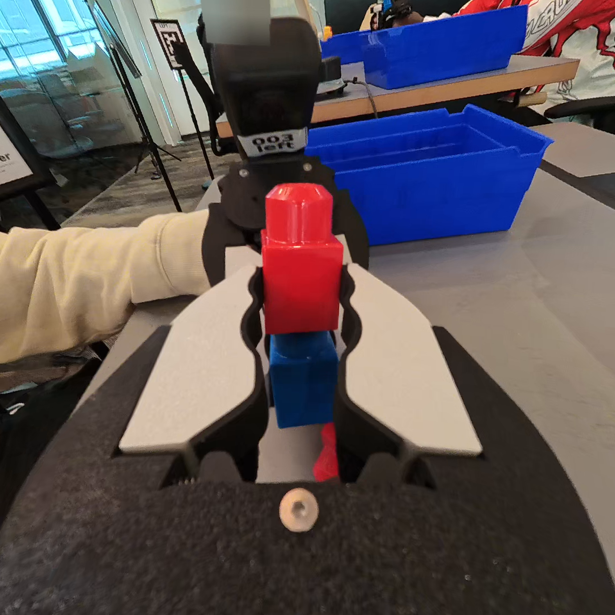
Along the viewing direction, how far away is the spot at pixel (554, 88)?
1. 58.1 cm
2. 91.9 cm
2
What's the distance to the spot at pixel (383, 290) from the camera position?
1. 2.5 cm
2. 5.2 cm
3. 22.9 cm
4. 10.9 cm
4
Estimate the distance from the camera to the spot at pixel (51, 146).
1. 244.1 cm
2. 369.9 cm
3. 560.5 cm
2
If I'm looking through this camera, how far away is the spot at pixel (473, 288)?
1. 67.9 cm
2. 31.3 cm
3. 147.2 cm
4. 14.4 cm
2
